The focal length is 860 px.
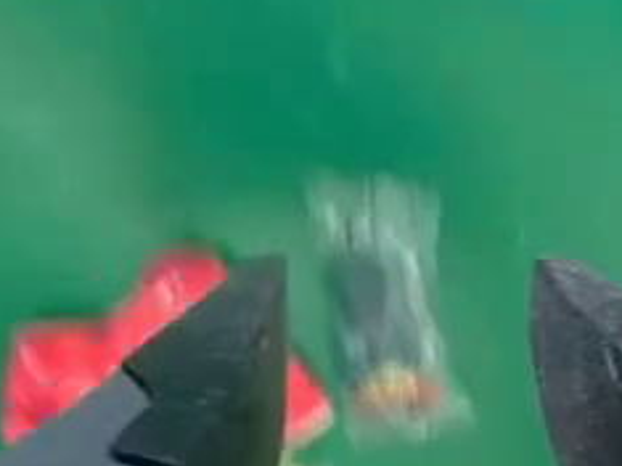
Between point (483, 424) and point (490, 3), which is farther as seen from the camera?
point (483, 424)

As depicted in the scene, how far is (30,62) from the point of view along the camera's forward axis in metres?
0.234

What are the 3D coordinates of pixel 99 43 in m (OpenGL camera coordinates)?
(-0.057, 0.052, -0.233)

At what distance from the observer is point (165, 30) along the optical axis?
232 mm

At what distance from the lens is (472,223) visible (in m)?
0.245

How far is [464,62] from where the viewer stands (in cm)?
23.5

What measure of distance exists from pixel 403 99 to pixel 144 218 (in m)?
0.079

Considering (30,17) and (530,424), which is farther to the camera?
(530,424)

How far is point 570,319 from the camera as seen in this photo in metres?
0.090

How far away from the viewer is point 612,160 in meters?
0.241

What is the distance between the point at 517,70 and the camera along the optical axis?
9.28 inches

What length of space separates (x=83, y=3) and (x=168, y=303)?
8.4 cm

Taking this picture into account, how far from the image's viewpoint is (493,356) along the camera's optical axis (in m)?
0.253

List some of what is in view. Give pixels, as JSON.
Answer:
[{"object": "clear-wrapped sweet", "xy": [379, 303]}]

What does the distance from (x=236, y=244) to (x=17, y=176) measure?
6.3 cm

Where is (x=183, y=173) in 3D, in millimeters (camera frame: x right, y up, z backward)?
(-35, 17, -241)

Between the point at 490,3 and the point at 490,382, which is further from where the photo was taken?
the point at 490,382
